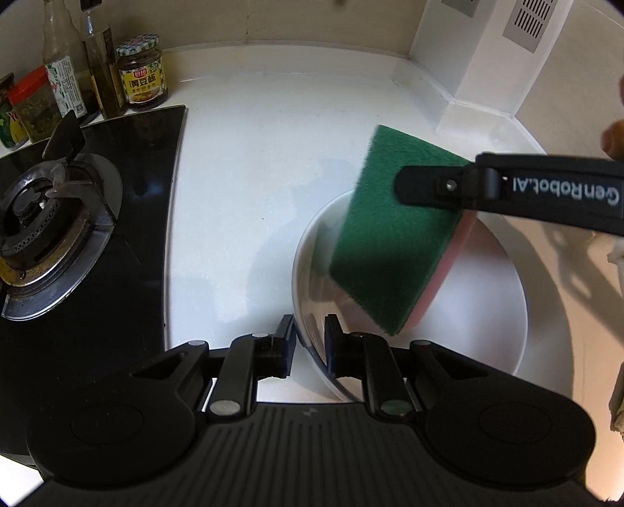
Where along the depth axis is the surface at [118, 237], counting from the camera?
21.2 centimeters

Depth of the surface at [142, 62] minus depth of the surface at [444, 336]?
6.3 centimeters

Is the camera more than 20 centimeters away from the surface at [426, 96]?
yes

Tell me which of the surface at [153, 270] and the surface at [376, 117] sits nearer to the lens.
the surface at [153, 270]

